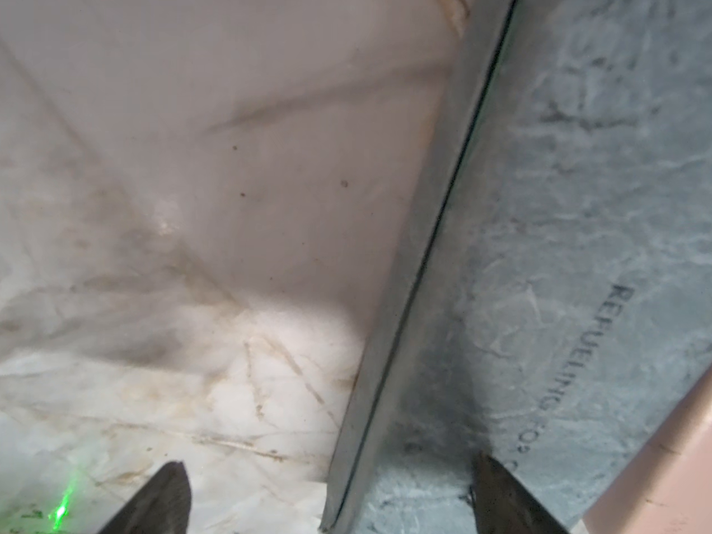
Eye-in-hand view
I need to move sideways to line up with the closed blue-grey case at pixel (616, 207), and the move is 2 in to the right.
